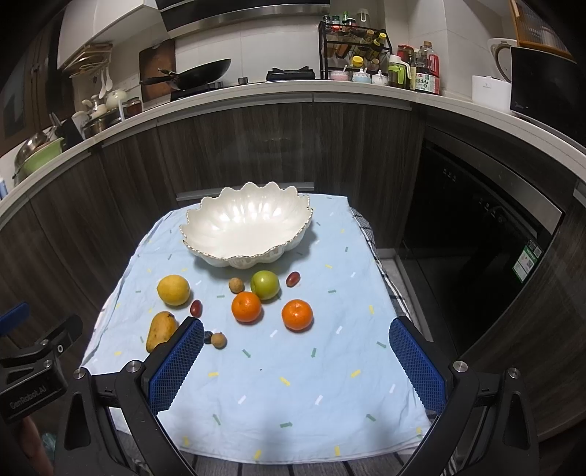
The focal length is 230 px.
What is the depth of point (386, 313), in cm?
32.2
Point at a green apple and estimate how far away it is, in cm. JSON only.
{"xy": [265, 285], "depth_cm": 34.4}
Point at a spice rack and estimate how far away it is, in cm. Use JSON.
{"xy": [324, 68], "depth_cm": 77.5}
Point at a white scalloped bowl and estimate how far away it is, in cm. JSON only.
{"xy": [241, 229], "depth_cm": 51.5}
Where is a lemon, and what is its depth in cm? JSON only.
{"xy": [174, 286], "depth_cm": 33.3}
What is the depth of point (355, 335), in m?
0.303
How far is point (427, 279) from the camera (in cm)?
72.8
